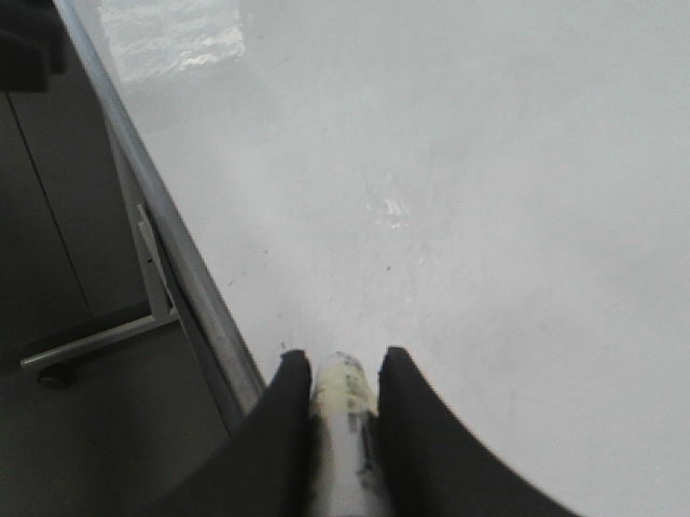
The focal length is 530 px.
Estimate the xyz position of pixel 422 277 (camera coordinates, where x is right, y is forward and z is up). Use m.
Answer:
(0.036, 0.262, -0.015)

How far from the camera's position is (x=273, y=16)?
0.393 metres

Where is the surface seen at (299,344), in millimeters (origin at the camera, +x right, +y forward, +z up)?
(-28, 293, -54)

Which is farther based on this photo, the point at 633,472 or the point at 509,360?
the point at 509,360

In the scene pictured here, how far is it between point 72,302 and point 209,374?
1.007 meters

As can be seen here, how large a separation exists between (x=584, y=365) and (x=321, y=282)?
141mm

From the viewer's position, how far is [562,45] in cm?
24.9

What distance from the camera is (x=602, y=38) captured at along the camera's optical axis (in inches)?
9.38

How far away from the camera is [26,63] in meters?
0.216

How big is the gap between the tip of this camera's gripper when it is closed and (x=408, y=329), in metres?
0.145

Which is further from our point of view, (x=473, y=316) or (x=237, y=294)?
(x=237, y=294)

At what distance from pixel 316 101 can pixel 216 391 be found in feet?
0.627

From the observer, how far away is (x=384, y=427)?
9.6 cm

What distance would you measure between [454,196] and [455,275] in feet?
0.132

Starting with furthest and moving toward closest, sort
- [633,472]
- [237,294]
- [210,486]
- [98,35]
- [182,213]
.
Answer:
[98,35], [182,213], [237,294], [633,472], [210,486]

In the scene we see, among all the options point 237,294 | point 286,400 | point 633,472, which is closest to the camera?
point 286,400

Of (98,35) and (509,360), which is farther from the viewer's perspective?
(98,35)

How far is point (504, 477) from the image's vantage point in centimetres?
6.8

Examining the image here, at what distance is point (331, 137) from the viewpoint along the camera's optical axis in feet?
1.059

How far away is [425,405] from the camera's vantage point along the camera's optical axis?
87 mm

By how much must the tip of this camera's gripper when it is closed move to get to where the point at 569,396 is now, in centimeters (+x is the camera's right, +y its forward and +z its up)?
(8.6, 9.3, -2.7)

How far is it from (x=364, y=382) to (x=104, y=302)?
123.5 centimetres

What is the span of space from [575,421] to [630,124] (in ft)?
0.406

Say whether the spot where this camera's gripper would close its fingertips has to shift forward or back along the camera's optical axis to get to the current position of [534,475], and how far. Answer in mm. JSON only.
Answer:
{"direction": "forward", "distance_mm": 94}

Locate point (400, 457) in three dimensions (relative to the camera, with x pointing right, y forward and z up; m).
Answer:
(0.008, 0.081, -0.032)

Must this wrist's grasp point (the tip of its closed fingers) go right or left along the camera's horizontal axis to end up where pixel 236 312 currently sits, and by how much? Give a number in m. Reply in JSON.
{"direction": "left", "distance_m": 0.070}

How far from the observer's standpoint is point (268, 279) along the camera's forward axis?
0.320m
